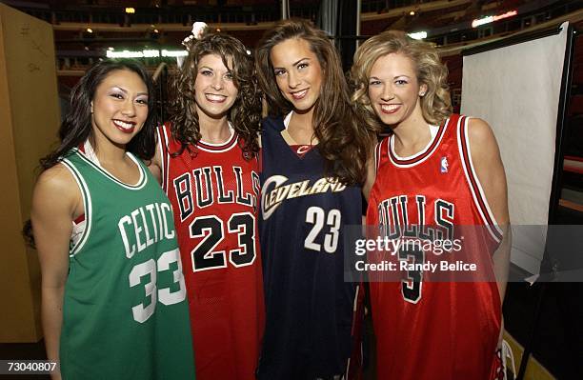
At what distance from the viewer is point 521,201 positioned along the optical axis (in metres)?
2.09

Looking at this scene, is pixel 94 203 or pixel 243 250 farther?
pixel 243 250

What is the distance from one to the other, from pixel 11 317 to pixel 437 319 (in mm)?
3163

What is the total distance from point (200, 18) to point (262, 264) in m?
30.2

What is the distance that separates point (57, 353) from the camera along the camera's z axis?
144 cm

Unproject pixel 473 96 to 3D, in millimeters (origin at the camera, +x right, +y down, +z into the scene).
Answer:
(1175, -601, 2545)

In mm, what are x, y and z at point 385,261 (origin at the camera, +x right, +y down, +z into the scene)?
(431, 329, 1816)

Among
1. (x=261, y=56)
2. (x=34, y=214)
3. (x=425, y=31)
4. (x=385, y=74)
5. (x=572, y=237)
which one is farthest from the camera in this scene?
(x=425, y=31)

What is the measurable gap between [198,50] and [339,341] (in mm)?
1534

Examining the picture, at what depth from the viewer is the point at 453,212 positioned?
1638 mm

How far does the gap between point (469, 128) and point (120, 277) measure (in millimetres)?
1493

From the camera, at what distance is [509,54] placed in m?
2.12

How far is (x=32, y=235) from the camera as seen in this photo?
1.51 meters

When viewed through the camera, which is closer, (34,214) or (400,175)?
(34,214)

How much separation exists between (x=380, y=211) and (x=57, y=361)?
1403 mm

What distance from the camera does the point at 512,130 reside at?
2.12 metres

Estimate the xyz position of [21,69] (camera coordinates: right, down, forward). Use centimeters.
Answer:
(-204, -91, 298)

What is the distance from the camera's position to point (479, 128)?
1621mm

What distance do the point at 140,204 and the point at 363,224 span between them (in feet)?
3.47

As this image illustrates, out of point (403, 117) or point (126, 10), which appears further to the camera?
point (126, 10)

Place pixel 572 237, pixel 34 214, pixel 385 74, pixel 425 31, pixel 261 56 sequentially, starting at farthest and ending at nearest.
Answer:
pixel 425 31 → pixel 572 237 → pixel 261 56 → pixel 385 74 → pixel 34 214

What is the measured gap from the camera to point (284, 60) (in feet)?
6.16

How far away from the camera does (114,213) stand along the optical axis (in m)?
1.41
